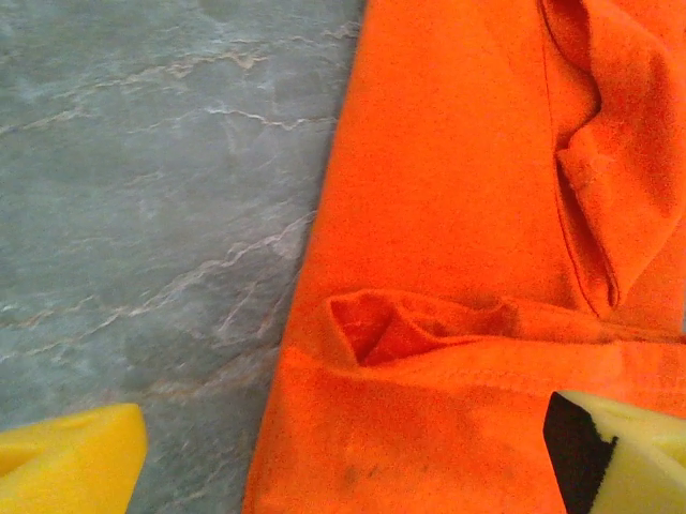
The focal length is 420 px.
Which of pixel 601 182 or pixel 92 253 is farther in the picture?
pixel 601 182

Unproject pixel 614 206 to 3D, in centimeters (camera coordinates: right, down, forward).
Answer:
(10.8, -2.0, 16.4)

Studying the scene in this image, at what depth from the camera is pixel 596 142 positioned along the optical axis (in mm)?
168

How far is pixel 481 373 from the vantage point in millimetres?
145

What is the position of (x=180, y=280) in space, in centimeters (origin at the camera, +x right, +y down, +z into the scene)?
(-5.4, 0.8, 14.5)

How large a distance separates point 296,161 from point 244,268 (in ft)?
0.143

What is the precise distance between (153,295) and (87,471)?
7.4cm

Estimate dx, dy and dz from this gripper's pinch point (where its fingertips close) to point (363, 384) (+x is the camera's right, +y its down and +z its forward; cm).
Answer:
(0.8, 0.9, 5.0)

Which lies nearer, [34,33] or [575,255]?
[34,33]

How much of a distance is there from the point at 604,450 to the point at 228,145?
137 millimetres

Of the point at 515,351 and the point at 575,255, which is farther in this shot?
the point at 575,255

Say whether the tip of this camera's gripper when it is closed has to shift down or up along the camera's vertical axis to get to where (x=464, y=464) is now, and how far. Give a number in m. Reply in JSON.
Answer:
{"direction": "down", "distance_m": 0.038}

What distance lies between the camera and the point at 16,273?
5.26 inches

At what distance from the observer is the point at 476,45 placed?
16.7 centimetres

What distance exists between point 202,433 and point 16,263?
0.082 m

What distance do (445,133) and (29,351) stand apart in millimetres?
163

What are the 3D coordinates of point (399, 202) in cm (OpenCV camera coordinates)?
(2.3, -2.1, 15.8)

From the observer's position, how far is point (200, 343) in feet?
0.475

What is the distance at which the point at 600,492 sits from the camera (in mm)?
75

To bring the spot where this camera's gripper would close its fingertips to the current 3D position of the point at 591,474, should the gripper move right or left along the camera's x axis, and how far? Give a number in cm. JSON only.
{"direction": "right", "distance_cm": 4.6}

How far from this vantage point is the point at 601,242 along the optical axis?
16.3cm

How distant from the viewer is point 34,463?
0.217 ft

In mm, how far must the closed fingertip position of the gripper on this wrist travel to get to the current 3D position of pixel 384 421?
55

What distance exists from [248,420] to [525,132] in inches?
6.09

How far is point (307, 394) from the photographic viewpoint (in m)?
0.142
